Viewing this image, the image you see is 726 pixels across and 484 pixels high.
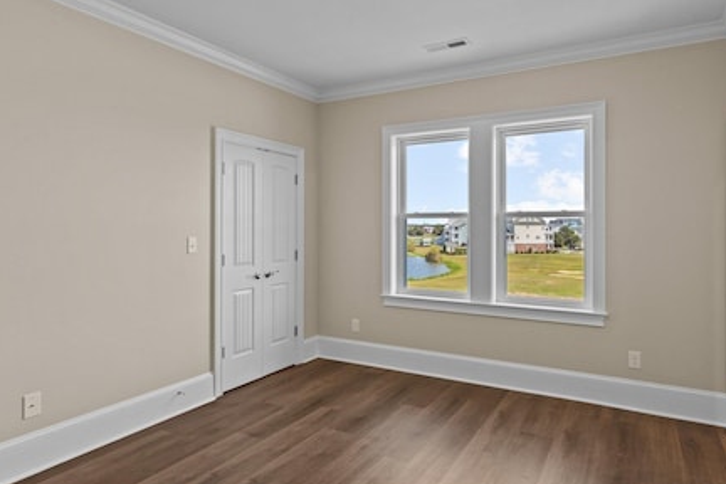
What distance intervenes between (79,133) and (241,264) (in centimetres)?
169

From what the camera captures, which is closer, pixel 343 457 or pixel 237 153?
pixel 343 457

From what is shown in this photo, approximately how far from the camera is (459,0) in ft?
9.95

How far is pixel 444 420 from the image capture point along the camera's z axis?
11.6 ft

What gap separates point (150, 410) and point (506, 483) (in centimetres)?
243

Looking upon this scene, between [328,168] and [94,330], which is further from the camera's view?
[328,168]

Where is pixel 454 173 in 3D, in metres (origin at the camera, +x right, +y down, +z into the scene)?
(0.87, -0.65, 4.57)

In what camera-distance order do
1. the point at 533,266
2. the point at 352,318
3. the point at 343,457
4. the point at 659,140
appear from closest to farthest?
the point at 343,457 → the point at 659,140 → the point at 533,266 → the point at 352,318

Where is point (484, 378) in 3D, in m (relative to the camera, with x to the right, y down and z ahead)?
(1.08, 1.20, 4.32)

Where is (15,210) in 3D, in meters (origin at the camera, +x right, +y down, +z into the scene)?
(-1.94, -0.18, 2.75)

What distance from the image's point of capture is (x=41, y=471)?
112 inches

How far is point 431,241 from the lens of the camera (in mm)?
4748

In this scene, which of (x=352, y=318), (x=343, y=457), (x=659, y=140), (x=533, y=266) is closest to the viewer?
(x=343, y=457)

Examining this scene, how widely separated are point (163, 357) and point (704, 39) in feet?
14.9

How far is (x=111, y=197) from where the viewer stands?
3.24 m

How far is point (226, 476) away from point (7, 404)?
126 cm

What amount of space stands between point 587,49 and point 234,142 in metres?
2.98

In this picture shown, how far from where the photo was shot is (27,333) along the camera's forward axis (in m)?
2.82

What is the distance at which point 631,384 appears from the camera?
372 centimetres

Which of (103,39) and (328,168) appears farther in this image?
(328,168)

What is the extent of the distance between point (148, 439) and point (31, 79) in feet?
7.67

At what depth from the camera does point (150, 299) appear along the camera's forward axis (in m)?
3.52

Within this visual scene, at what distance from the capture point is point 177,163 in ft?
12.1
